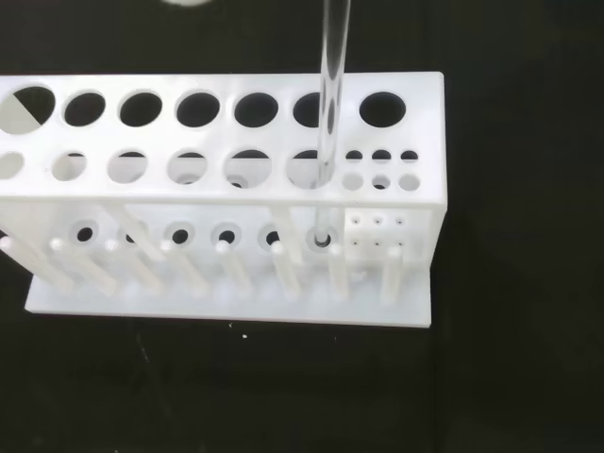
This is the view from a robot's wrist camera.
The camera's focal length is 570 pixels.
**Question:** Is the distance from the camera to the spot at <425, 379> smaller than the distance from the camera to the rod seen at <333, 95>?
**Answer:** no

**Question:** How far off is the rack seen at <429, 124> from whoever took this picture, in cm? Roughly is fine. Leave out the unit.
**Answer:** 26

**Question:** Please verify whether the lens is less than 11 cm from the spot at <437, 98>.
**Answer:** no

